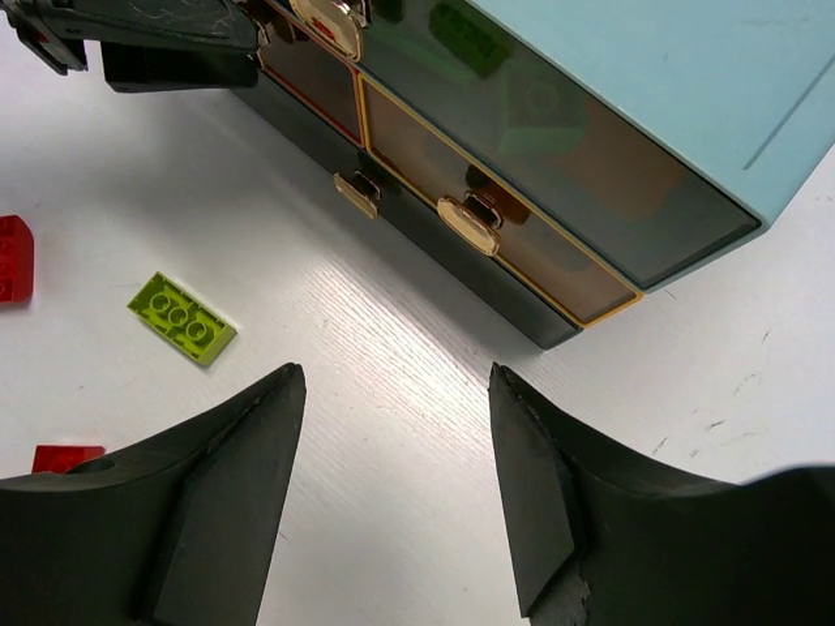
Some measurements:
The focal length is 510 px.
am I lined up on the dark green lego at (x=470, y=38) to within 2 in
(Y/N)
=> N
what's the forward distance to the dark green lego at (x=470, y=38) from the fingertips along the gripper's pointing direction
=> approx. 8.6 cm
